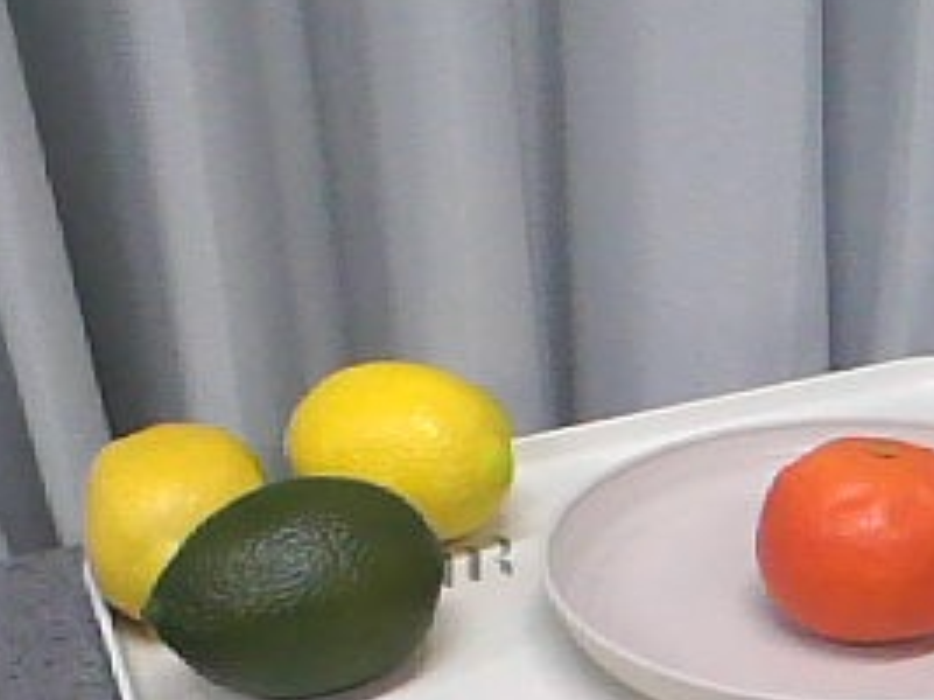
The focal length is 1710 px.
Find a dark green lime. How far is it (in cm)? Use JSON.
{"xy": [302, 593], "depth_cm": 48.6}
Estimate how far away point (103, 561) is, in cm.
54.7
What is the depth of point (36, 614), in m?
0.59
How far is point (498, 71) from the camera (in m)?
0.65
